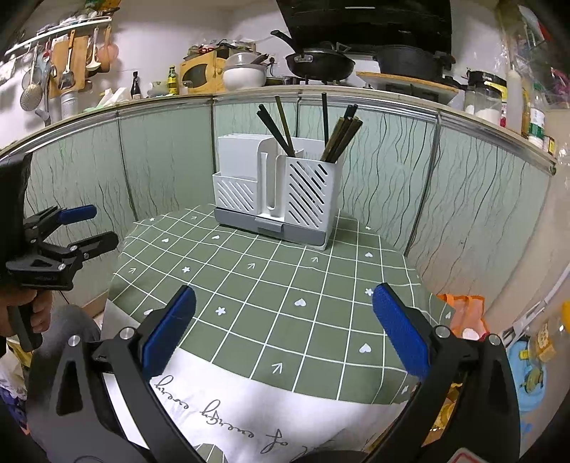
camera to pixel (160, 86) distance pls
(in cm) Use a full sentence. Measured from the camera, pixel (160, 86) is 100.0 centimetres away.
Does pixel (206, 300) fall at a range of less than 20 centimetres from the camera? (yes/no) No
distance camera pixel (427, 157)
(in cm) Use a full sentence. The distance between the lens and pixel (427, 157) is 49.4 centimetres.
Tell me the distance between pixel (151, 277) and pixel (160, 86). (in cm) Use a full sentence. Measured point to point, pixel (151, 277) and pixel (160, 86) are 131.4 centimetres apart.
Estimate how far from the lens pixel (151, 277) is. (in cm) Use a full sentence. Pixel (151, 277) has a depth from the camera of 31.1 centimetres.
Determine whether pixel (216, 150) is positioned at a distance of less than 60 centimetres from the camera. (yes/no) No
